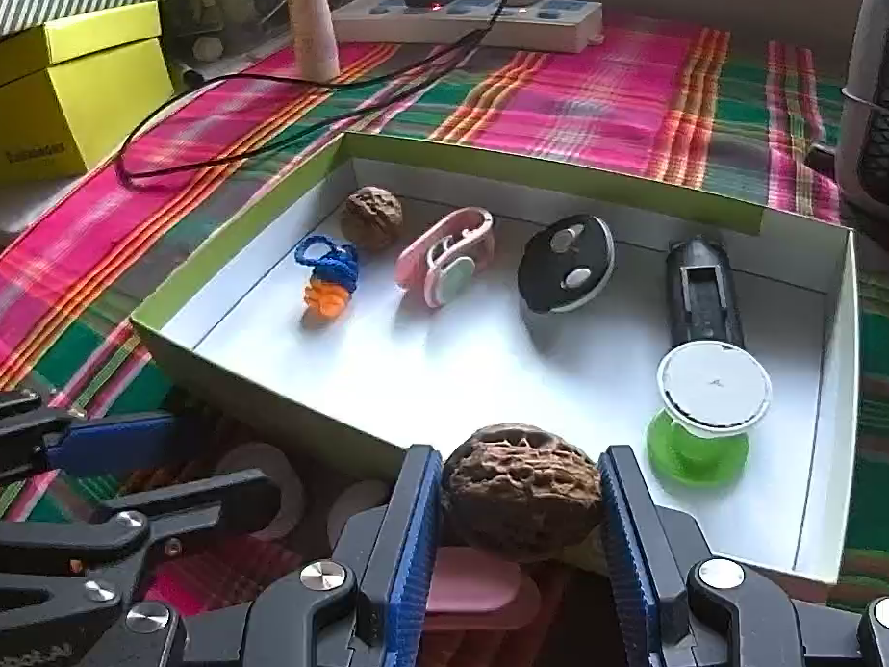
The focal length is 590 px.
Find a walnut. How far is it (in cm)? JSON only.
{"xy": [522, 492], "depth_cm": 10.2}
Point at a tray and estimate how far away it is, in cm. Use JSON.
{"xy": [832, 400], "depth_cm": 17.2}
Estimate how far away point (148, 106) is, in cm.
44.0
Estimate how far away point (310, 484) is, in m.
0.182
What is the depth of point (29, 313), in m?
0.257
